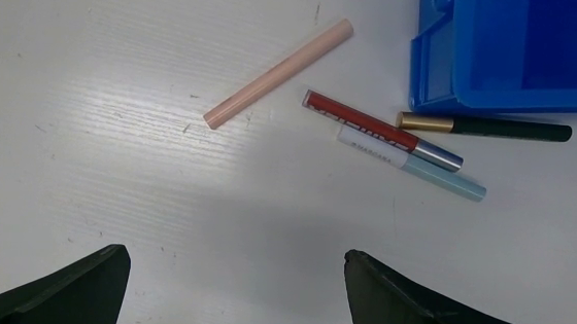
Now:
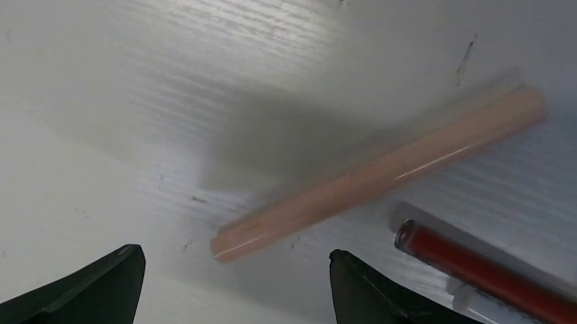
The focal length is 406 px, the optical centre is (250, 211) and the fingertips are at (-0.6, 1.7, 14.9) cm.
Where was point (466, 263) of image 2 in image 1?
[337, 108]
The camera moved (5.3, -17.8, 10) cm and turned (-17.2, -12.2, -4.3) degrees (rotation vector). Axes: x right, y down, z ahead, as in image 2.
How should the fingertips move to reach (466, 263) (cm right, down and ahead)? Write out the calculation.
Same point in image 1: (337, 108)
Lens distortion: small
Without the rotation = (337, 108) rotated by (17.2, 12.2, 4.3) degrees = (469, -40)
Shift in y = -40 − 263 = -303 px
Pixels from centre = -40 − 211 = -251 px
Depth = (focal length × move down − pixels from centre × move ahead) ÷ shift = (406 × (-17.8) − (-251) × 10) ÷ (-303) = (-7226.8 − (-2510)) ÷ (-303) = -4716.8 ÷ (-303) = 15.6 cm
Right of the camera = (x − centre x) × depth ÷ focal length = (466 − 250) × 15.6 ÷ 406 = 8.3 cm
Down from the camera = (y − centre y) × depth ÷ focal length = (263 − 211) × 15.6 ÷ 406 = 2.0 cm
From the fingertips = (right, down, depth) − fingertips = (8.3, 2.0, 15.6) − (-0.6, 1.7, 14.9) = (8.9, 0.3, 0.7) cm
Would closing now pinch that exact spot? no
